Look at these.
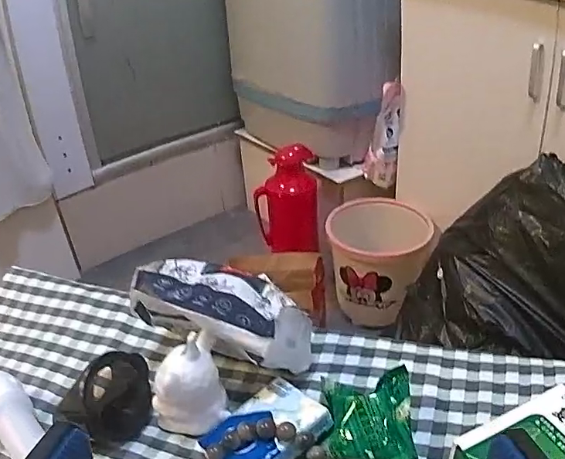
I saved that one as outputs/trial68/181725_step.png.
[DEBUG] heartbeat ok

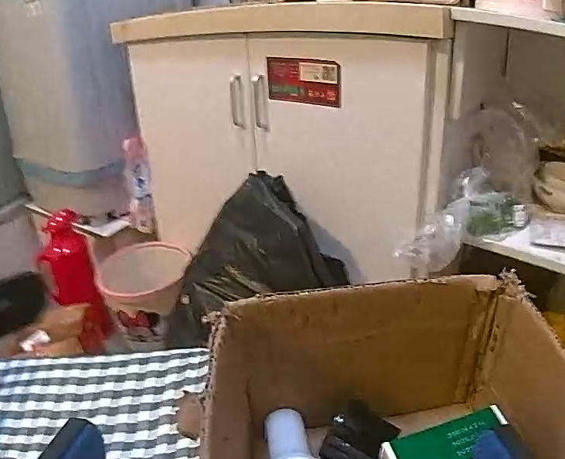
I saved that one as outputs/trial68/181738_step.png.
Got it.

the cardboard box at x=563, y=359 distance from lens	26 centimeters
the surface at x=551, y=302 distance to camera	97 centimeters
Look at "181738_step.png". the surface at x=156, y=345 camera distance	110 centimeters
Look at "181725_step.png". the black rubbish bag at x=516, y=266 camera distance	71 centimeters
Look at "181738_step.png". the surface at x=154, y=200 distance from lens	118 centimeters
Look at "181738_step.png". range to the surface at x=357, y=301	34 centimeters
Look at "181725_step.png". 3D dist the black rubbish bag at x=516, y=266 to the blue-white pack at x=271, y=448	60 centimeters
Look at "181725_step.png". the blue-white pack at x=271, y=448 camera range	26 centimeters
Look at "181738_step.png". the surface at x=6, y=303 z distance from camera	14 centimeters
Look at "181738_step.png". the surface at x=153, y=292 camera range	103 centimeters
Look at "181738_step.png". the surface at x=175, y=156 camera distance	106 centimeters
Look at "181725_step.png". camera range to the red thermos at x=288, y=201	108 centimeters
